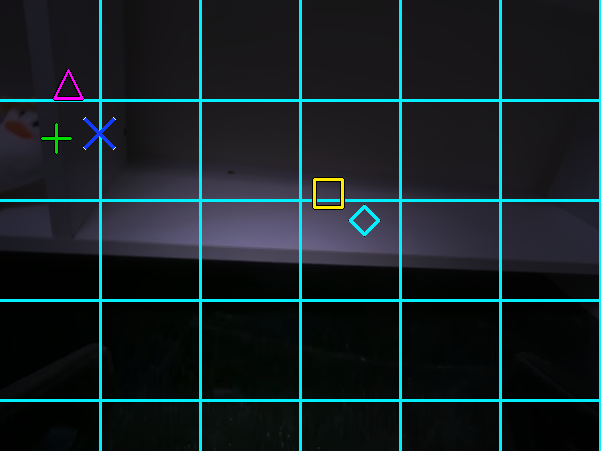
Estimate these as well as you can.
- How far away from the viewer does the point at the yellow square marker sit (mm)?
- 430mm
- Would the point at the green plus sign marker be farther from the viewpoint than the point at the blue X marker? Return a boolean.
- false
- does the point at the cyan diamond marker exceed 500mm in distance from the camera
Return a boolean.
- false
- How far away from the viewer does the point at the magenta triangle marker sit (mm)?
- 275mm
